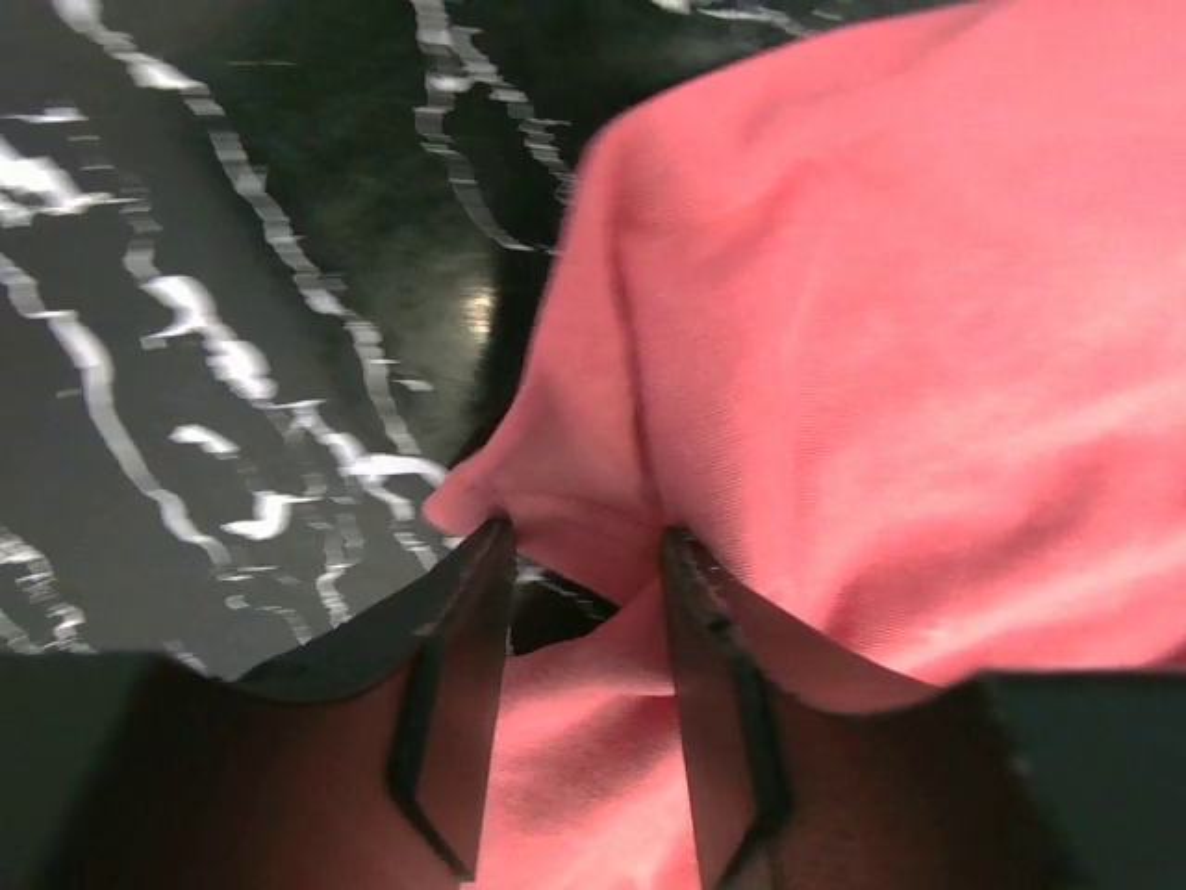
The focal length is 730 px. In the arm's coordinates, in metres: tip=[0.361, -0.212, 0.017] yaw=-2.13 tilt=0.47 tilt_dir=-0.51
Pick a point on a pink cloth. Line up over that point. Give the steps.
Pink cloth: pixel (862, 332)
Where the gripper would land: (586, 541)
Offset right in the picture: about 0.050 m
Offset up in the picture: about 0.046 m
Picture right, in the arm's axes = (cos(yaw), sin(yaw)) = (cos(-2.13), sin(-2.13)) = (-0.531, -0.848)
Picture up, in the arm's axes = (-sin(yaw), cos(yaw)) = (0.848, -0.531)
Move = offset right * picture right + offset up * picture up = 0.050 * (-0.531, -0.848) + 0.046 * (0.848, -0.531) = (0.012, -0.067) m
New position = tip + move = (0.361, -0.212) + (0.012, -0.067) = (0.373, -0.279) m
Distance to move = sqrt(0.012^2 + (-0.067)^2) = 0.068 m
Lined up before moving (within 0.02 m)? 0.068 >= 0.02, so no
